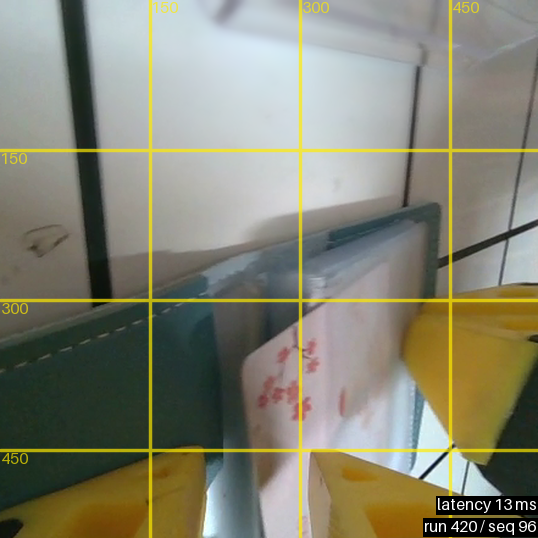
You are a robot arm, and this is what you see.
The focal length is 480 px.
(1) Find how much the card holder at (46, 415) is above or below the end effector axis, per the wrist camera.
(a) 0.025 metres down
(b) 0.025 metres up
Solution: (b) 0.025 metres up
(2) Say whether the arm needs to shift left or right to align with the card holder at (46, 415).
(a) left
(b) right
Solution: (a) left
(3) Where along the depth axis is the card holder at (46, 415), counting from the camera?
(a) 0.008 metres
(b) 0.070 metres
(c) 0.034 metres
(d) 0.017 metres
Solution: (b) 0.070 metres
